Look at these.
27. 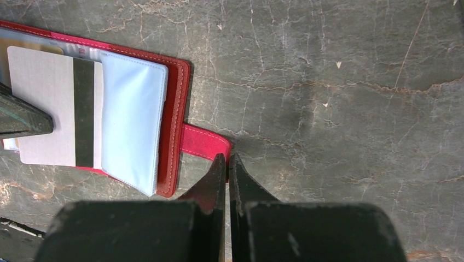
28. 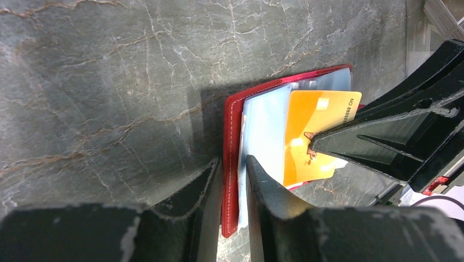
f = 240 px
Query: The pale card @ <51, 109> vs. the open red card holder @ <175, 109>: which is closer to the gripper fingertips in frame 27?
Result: The open red card holder
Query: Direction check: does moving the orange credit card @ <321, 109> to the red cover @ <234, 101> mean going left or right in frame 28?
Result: Left
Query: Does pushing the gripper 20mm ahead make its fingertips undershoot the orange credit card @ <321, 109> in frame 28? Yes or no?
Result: Yes
